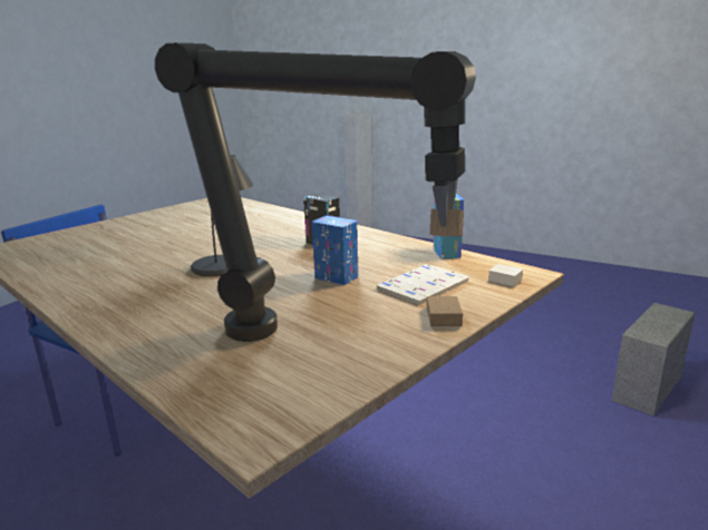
Operator: Looking at this photo, what's the depth of the book at x=423, y=284? (in m) Digits only.
Robot: 1.36
Operator: need distance the book at x=423, y=284 to the box at x=444, y=311
(in m) Digits only.
Robot: 0.20
Operator: Work out whether the box at x=444, y=311 or the point at x=612, y=461 is the more distant one.
Robot: point at x=612, y=461
